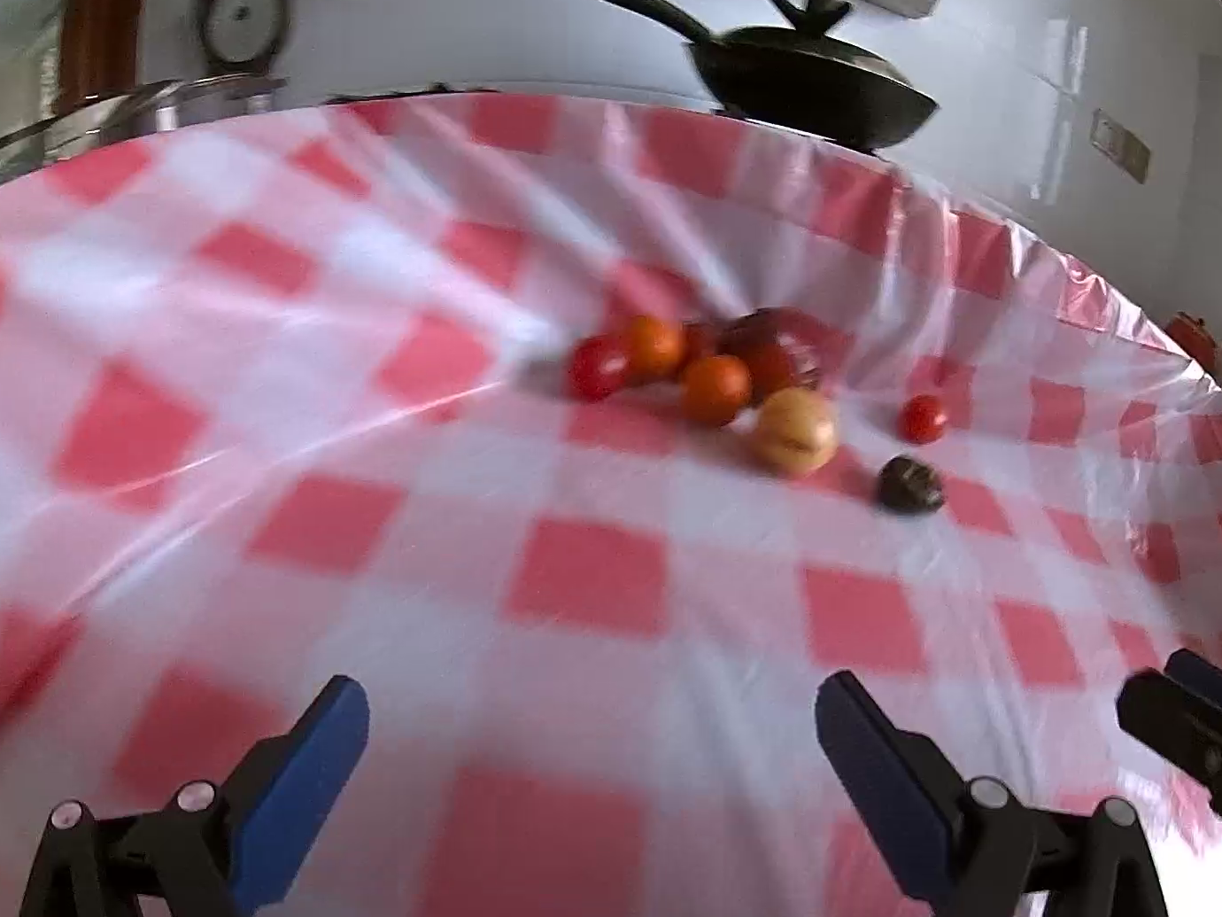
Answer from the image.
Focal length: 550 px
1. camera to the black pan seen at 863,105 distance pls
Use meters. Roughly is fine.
roughly 0.37 meters
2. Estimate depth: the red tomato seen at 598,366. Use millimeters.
roughly 284 millimeters
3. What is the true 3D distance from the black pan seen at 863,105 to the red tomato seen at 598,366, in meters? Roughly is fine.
roughly 0.44 meters
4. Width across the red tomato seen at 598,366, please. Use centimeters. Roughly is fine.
roughly 3 centimeters
